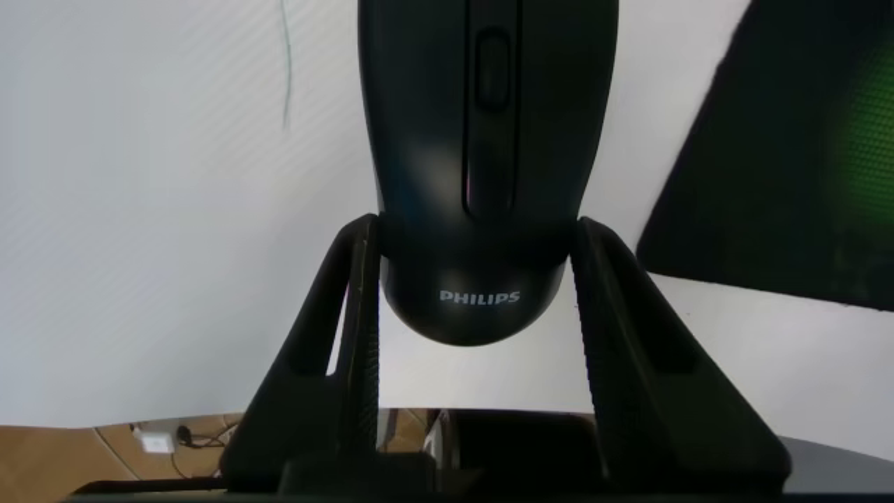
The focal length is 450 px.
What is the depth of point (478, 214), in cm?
10.6
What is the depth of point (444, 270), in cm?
11.3
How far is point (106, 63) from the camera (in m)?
0.20
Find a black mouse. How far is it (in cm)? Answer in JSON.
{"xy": [485, 70], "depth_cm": 9.5}
